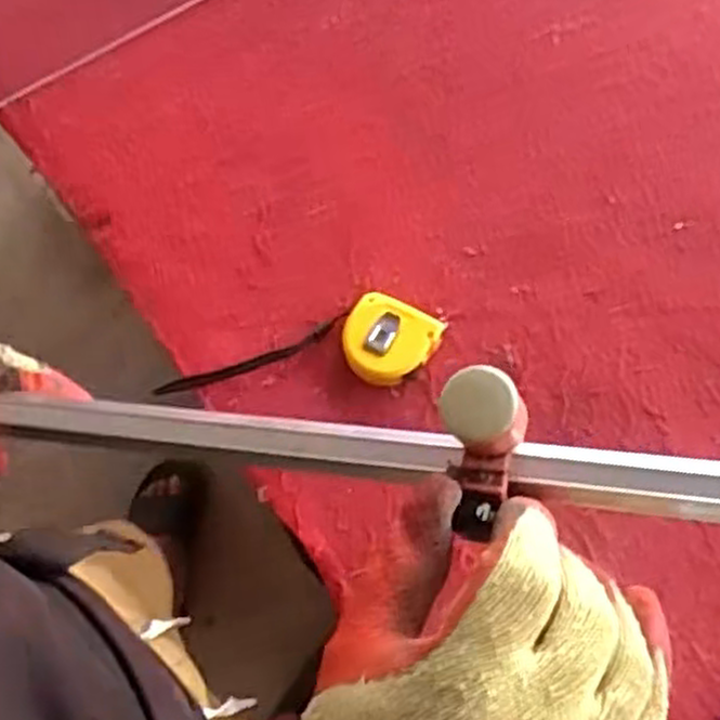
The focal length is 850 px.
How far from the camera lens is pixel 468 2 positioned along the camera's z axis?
0.802 m

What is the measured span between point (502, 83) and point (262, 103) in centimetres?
21.5

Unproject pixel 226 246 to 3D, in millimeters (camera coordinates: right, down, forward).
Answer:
(-109, -95, 726)

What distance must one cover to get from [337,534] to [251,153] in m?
0.336

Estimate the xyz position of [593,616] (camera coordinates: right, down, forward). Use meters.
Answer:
(0.079, 0.087, 0.279)

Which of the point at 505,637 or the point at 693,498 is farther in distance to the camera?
the point at 693,498

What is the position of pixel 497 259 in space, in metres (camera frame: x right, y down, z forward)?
(0.117, -0.084, 0.704)

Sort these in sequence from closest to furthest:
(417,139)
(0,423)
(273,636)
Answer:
1. (0,423)
2. (417,139)
3. (273,636)

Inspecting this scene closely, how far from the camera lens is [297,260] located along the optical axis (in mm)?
719

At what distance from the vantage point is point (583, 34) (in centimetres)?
76.5

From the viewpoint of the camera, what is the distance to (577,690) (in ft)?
0.889

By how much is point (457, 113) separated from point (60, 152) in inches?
13.72

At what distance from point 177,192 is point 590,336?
0.370m

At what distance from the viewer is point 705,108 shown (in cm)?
73.6

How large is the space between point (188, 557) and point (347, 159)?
3.074ft

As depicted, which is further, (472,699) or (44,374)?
(44,374)

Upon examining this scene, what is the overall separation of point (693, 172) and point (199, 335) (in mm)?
442

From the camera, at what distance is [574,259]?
70.0cm

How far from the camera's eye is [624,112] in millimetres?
739

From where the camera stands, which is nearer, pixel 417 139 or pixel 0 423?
pixel 0 423

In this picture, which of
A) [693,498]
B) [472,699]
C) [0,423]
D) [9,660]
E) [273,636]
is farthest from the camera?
[273,636]

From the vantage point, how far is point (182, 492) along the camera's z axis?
1.476 meters

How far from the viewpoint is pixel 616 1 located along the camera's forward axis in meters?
0.766
